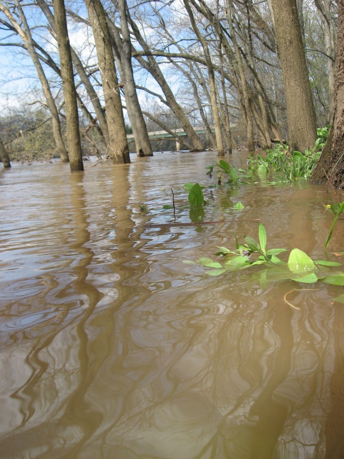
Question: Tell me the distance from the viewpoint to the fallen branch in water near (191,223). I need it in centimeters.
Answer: It's about 183.6 centimeters away.

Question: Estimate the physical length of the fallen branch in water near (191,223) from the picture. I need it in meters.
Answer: About 0.431 meters.

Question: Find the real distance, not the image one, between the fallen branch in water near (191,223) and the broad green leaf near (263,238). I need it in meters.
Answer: Looks like 0.455 meters.

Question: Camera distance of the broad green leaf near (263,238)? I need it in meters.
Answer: Estimated at 1.418 meters.

